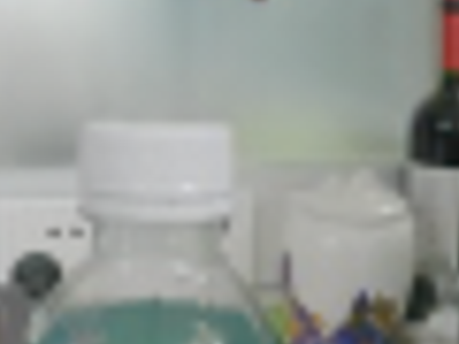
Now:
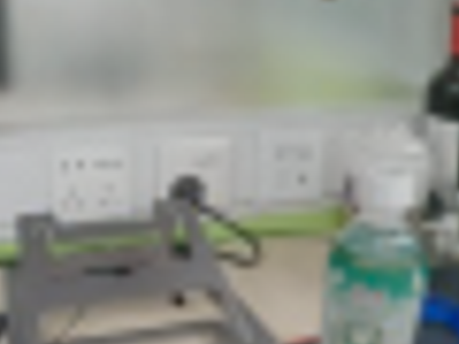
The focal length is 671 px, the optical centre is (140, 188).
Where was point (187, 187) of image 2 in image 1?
[32, 270]
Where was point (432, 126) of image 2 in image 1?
[417, 176]
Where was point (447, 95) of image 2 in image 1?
[440, 133]
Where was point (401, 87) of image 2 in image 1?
[381, 137]
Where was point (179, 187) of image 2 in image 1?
[22, 270]
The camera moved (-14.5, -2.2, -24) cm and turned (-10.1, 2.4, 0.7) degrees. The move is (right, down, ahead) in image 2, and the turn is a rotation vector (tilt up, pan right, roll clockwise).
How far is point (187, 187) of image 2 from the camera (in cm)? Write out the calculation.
In image 1: (32, 270)
Lens distortion: small
Corrected for the turn = (32, 270) rotated by (10.1, -2.4, -0.7) degrees = (4, 153)
Shift in x = 4 - 187 = -183 px
Pixels from centre = 4 - 140 = -136 px
Depth = (focal length · move right - pixels from centre · move ahead) / shift = (671 · (-14.5) - (-136) · (-24)) / (-183) = (-9729.5 - 3264) / (-183) = -12993.5 / (-183) = 71.0 cm
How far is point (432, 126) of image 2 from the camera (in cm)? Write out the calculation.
In image 1: (417, 176)
Lens distortion: too large to triangulate
Estimated depth ≈ 72.5 cm
